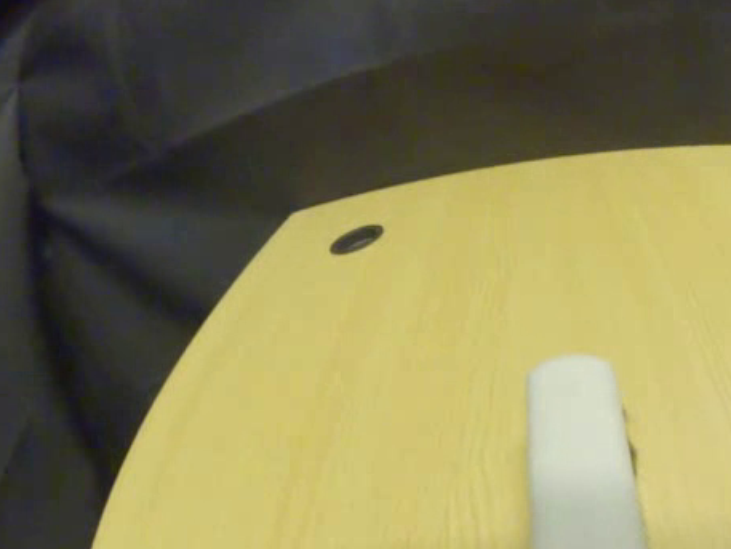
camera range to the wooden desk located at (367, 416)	12.0in
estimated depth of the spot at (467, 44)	20.0in
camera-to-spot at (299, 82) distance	22.8in
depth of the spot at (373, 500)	9.7in
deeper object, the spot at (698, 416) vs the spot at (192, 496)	the spot at (192, 496)
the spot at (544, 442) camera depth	6.9in
